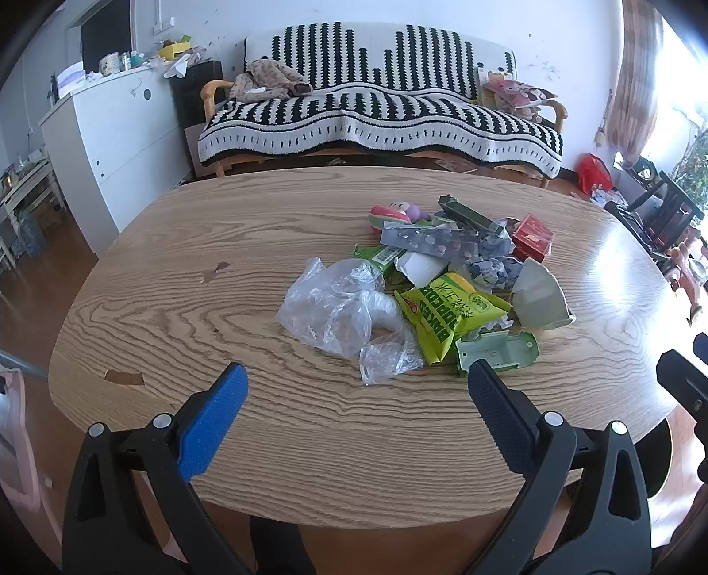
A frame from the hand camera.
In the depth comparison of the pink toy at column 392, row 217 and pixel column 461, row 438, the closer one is pixel column 461, row 438.
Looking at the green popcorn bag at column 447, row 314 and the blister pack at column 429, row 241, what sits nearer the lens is the green popcorn bag.
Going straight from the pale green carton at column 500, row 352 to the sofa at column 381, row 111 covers 39.4 inches.
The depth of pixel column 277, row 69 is 41.1 inches.
